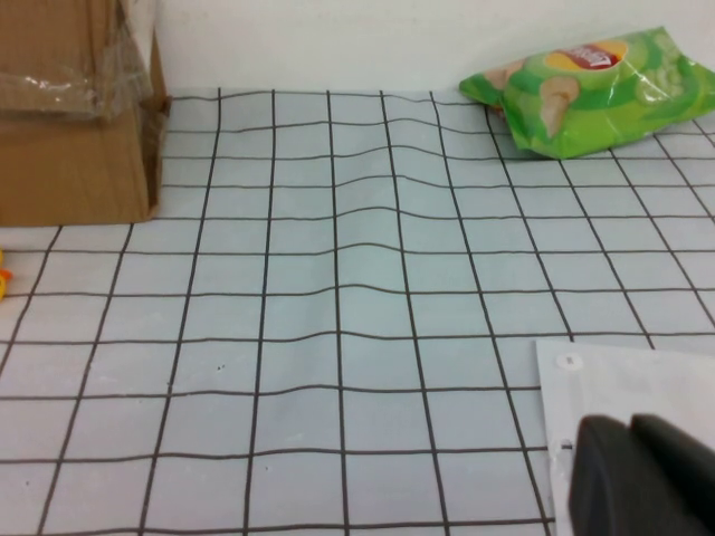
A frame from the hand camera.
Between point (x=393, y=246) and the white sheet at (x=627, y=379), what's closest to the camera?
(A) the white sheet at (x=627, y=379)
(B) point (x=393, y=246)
A

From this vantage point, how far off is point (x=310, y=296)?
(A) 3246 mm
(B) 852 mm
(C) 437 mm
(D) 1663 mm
C

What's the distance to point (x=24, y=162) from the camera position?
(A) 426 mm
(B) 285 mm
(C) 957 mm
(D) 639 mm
A

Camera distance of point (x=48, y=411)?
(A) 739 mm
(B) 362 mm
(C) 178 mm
B

